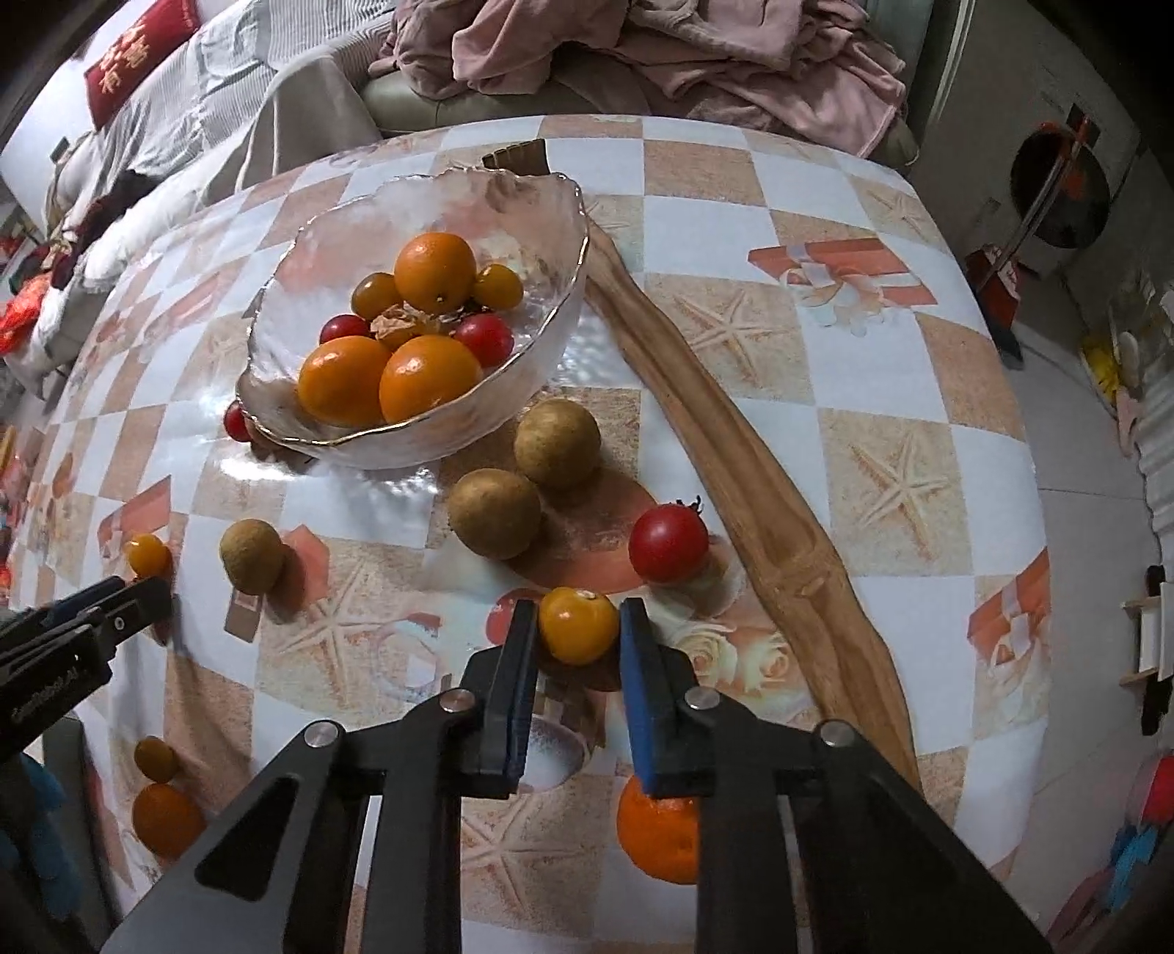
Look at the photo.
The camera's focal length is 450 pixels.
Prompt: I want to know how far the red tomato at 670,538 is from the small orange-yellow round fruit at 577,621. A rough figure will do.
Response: 3 cm.

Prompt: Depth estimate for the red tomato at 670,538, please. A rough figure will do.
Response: 12 cm.

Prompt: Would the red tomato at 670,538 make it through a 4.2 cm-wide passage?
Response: Yes.

